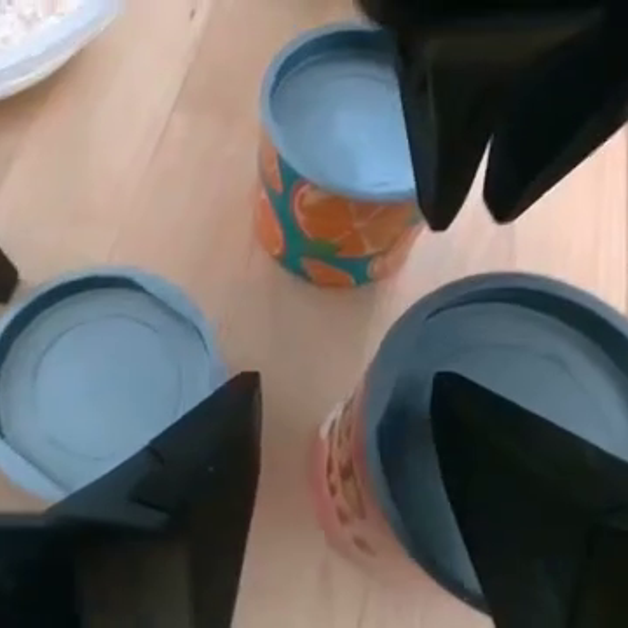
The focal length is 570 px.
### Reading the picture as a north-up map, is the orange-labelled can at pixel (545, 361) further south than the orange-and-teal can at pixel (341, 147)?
Yes.

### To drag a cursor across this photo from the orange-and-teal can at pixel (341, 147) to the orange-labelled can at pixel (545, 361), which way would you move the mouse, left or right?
Right.

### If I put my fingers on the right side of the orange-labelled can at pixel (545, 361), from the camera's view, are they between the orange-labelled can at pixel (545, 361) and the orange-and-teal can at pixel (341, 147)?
No.

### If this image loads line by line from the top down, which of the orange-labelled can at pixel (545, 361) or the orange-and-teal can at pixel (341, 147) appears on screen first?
The orange-and-teal can.

